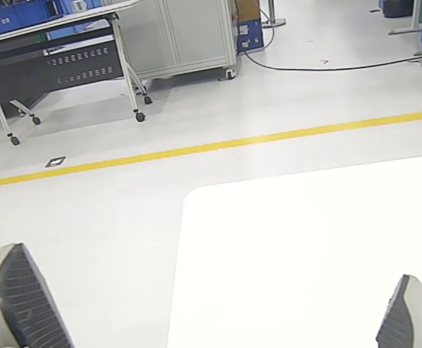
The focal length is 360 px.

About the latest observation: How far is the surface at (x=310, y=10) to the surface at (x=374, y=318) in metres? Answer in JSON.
{"value_m": 5.06}
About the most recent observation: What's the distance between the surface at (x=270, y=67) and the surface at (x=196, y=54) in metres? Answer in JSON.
{"value_m": 0.61}
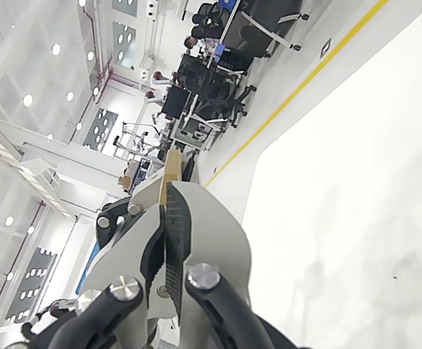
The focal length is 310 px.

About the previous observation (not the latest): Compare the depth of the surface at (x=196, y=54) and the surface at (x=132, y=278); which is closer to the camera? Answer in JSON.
{"value": "surface at (x=132, y=278)"}
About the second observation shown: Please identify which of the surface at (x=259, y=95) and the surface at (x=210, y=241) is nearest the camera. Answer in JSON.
{"value": "surface at (x=210, y=241)"}
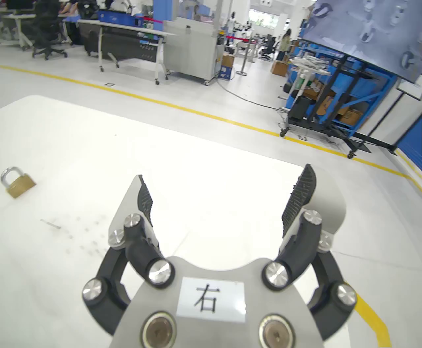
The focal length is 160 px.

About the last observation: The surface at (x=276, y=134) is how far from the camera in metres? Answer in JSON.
{"value_m": 2.08}
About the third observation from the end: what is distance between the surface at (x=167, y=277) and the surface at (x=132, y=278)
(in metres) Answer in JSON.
{"value_m": 0.14}
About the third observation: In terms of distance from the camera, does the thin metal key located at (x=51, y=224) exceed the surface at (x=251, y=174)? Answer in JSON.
{"value": false}
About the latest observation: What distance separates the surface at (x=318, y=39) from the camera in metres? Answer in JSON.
{"value_m": 1.49}
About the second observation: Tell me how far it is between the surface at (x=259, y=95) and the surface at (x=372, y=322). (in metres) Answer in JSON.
{"value_m": 3.67}
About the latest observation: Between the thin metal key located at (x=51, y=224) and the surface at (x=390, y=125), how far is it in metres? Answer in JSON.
{"value_m": 3.51}
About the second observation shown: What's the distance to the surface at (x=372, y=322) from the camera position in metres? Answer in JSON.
{"value_m": 0.25}
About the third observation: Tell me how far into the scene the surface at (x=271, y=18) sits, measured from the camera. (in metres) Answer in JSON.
{"value_m": 5.41}
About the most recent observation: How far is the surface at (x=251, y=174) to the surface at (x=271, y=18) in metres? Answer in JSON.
{"value_m": 7.41}
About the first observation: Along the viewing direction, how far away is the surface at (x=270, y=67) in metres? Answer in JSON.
{"value_m": 3.19}
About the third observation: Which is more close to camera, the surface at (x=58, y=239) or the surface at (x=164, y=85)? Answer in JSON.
{"value": "surface at (x=58, y=239)"}
